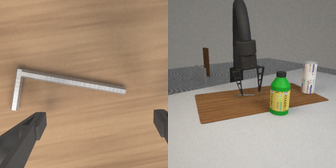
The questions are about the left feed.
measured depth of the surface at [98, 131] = 7 inches.
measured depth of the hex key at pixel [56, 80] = 7 inches.
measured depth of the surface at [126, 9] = 7 inches.
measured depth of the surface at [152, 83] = 7 inches.
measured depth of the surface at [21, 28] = 6 inches.
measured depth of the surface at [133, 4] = 7 inches.
